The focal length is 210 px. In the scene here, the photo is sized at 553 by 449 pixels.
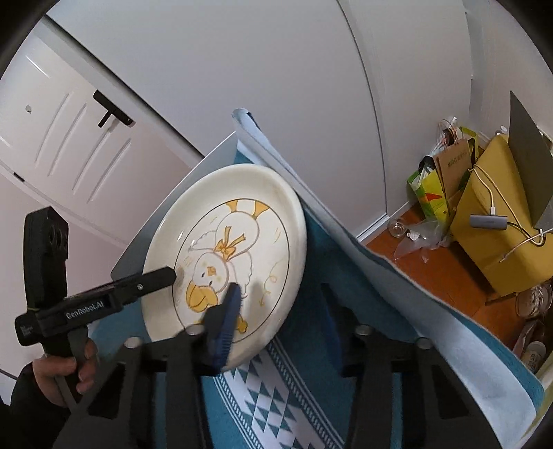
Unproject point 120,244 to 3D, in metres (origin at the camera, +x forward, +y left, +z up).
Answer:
(1.180, 1.087, -0.065)

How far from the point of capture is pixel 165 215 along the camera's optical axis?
218mm

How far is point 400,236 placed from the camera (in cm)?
75.1

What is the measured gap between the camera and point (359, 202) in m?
0.624

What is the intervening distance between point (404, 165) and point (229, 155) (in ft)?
1.966

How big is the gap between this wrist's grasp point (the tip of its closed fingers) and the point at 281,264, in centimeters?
2.1

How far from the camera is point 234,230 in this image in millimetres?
178

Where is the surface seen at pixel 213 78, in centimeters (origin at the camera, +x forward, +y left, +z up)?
(23.8, 9.3, 22.7)

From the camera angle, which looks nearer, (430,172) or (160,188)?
(430,172)

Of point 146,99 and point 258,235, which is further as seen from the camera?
point 146,99

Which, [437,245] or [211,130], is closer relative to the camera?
[211,130]

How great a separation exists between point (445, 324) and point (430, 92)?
2.207ft

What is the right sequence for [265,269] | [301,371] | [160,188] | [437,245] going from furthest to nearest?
[160,188] > [437,245] > [265,269] > [301,371]

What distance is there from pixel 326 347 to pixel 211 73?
347 millimetres

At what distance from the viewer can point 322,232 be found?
14.5 cm

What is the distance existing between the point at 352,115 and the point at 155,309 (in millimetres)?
476

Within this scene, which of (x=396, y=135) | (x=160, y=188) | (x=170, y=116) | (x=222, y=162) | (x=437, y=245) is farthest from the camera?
(x=160, y=188)

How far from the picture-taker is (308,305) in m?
0.135

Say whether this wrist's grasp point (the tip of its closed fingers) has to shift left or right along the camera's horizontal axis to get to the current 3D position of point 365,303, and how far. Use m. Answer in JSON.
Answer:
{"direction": "right", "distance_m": 0.053}

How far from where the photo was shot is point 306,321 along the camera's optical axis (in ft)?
0.429

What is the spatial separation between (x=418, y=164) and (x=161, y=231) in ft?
2.507

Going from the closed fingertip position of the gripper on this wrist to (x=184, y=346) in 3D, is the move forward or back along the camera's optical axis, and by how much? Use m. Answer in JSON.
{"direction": "back", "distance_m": 0.061}

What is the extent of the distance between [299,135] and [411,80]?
35.7 centimetres

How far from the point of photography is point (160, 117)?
24.4 centimetres

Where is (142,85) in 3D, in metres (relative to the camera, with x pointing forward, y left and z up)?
(0.192, 0.185, 0.205)

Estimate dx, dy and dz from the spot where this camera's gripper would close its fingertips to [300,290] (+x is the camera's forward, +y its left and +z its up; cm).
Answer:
(1.1, -1.5, -0.1)

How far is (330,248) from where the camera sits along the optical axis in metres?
0.140
